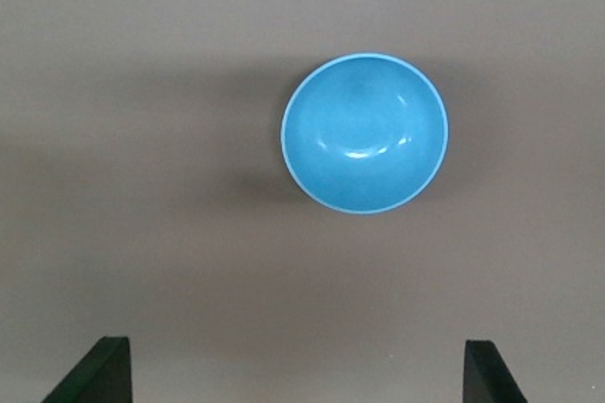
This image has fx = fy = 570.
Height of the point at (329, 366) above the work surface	0.0 centimeters
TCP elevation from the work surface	34.2 centimeters
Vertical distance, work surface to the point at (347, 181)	1.7 centimeters
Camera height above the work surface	48.0 centimeters
